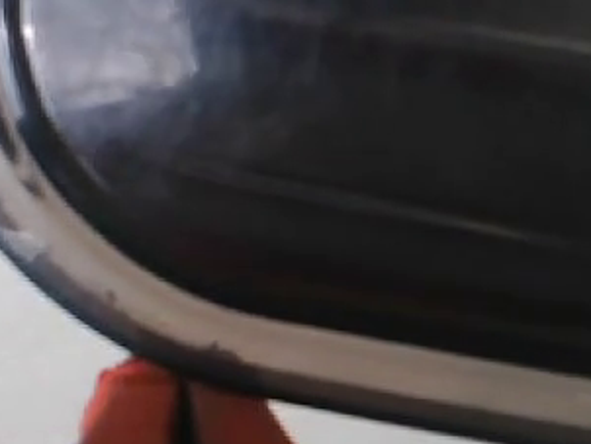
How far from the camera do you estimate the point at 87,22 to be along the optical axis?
6.60 inches

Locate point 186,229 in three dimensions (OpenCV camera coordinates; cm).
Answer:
(-2.1, 0.2, 18.2)

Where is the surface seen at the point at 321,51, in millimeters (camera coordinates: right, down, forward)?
(5, -30, 167)

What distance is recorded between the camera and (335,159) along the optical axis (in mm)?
176

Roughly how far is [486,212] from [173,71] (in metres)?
0.061

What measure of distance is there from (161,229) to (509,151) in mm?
64

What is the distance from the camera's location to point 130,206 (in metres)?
0.180

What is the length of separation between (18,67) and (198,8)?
3.5 cm

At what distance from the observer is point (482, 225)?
0.590 feet

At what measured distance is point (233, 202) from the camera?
18.0cm

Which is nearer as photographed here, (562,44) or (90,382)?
(562,44)

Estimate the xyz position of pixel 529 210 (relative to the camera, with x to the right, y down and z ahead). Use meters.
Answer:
(0.041, -0.002, 0.178)

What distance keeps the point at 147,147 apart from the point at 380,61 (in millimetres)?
45

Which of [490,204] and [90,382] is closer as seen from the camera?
[490,204]

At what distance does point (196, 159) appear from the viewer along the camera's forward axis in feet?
0.581

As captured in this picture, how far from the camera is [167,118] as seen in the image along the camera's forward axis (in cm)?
17.4

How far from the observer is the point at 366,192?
0.178 meters

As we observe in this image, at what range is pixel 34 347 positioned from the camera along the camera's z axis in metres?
0.200

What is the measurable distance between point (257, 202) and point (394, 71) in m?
0.035

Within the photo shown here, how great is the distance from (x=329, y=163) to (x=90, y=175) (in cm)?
4.5
